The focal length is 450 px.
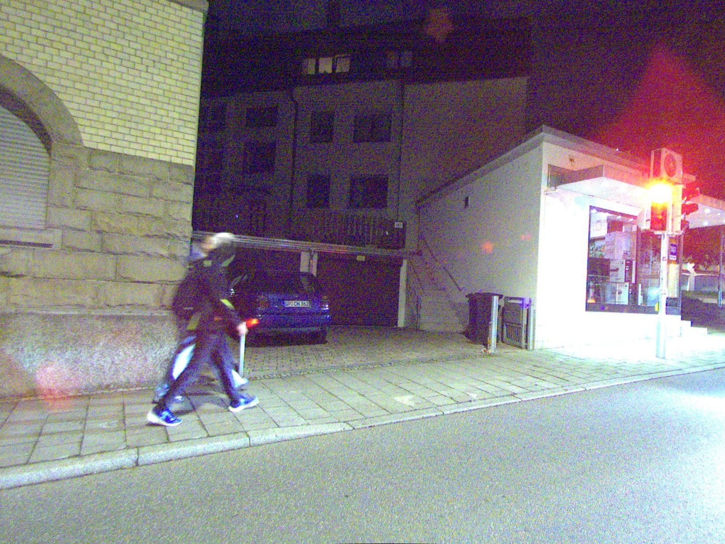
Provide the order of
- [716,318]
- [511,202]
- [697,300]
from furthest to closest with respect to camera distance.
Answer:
[697,300] → [716,318] → [511,202]

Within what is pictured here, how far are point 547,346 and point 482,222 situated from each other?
3.66m

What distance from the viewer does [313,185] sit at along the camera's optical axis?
22626mm

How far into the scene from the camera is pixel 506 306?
368 inches

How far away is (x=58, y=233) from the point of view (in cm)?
520

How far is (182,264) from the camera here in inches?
167

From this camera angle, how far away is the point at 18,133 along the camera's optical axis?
17.2ft

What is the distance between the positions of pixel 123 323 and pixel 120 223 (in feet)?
3.71

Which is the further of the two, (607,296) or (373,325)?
(373,325)

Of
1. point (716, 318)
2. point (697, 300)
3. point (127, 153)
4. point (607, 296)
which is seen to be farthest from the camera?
point (697, 300)

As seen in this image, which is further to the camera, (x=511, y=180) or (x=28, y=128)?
(x=511, y=180)

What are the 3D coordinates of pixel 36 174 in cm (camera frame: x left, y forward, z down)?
(365, 527, -105)

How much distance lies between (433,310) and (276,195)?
975 centimetres

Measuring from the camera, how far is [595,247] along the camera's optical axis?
1174 cm

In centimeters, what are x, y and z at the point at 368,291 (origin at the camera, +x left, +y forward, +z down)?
(-20, 1347, 57)

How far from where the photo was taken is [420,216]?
16.4m

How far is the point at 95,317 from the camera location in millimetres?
5341

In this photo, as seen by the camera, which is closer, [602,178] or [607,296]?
[602,178]

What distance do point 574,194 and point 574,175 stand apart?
1.16 m

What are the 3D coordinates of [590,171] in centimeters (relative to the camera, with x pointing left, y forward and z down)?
(-419, 795, -177)

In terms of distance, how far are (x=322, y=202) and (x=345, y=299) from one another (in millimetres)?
7164

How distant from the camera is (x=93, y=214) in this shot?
5306mm

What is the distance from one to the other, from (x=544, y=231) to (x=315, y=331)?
5.01 meters
